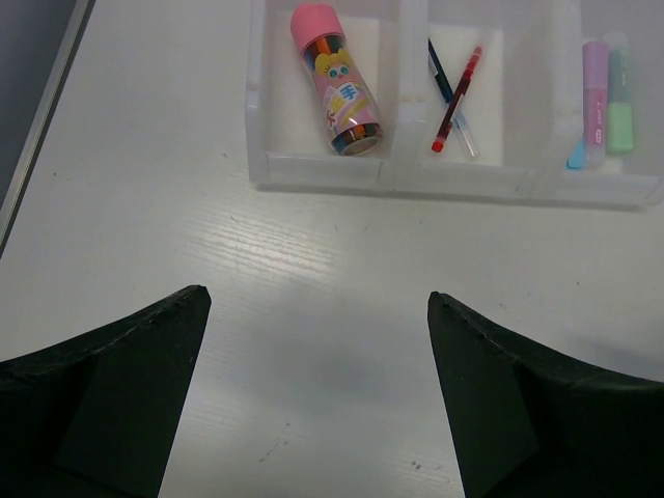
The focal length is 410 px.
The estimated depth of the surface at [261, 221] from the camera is 356 mm.
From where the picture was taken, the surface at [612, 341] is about 375 mm away.
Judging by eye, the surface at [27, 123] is 353 mm from the camera.
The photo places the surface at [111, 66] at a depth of 354 mm.
